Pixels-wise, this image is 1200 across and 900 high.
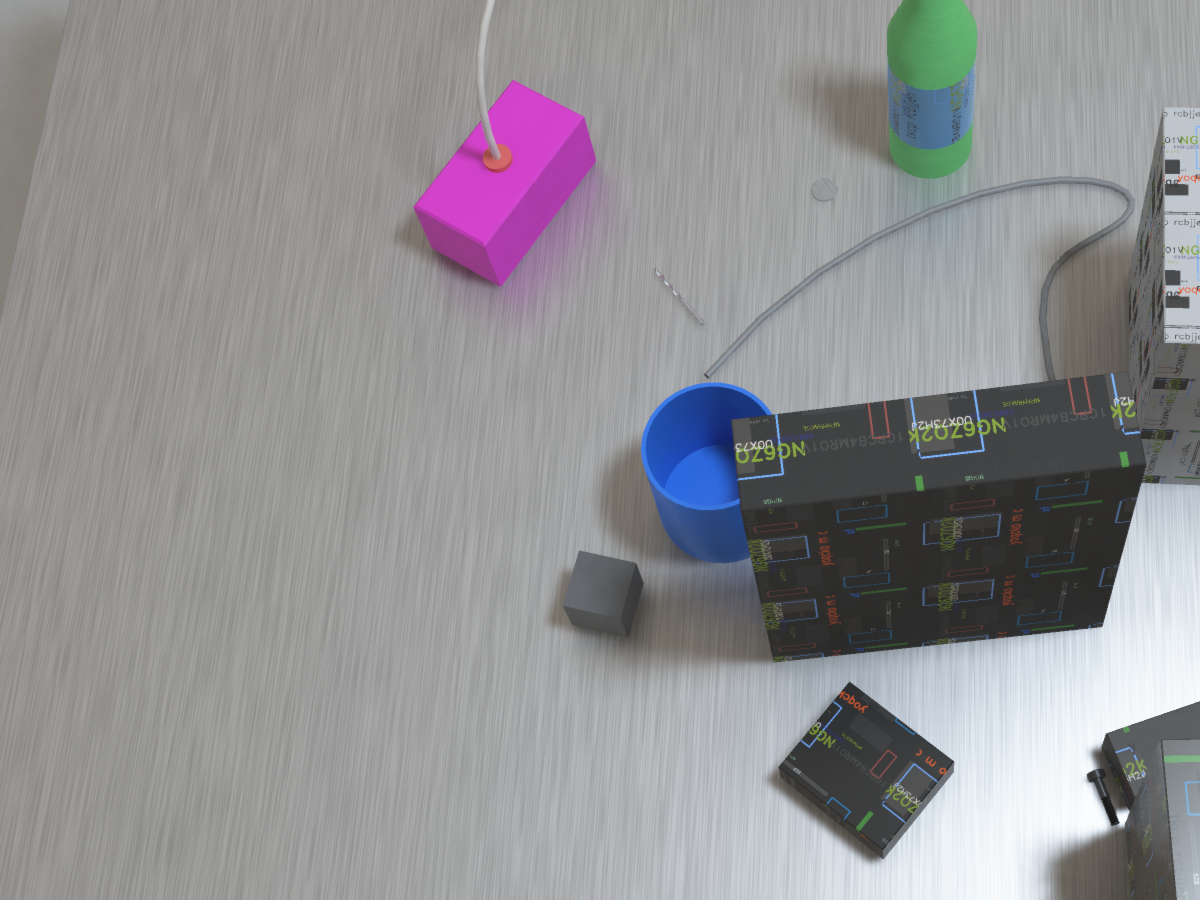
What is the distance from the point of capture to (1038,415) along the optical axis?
3.474 ft

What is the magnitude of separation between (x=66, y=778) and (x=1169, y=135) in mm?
836

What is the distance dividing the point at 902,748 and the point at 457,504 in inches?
14.09

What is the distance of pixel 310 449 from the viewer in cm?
142.3

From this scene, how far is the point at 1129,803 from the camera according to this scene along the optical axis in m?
1.227

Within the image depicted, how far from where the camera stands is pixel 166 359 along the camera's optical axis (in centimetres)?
147.1

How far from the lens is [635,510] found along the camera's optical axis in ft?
4.486

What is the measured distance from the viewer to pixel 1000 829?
124.4cm

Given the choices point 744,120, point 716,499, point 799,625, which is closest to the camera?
point 799,625

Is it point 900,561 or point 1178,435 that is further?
point 1178,435

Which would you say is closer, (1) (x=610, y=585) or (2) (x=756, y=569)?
(2) (x=756, y=569)

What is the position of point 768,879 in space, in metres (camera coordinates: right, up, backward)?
(0.107, -0.273, -1.253)

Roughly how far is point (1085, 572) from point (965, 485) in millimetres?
177

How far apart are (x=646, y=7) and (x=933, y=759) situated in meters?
0.639

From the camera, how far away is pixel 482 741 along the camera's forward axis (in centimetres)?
131.7

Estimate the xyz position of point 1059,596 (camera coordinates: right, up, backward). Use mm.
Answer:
(285, -91, -1224)

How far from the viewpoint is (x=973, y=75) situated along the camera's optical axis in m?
1.349
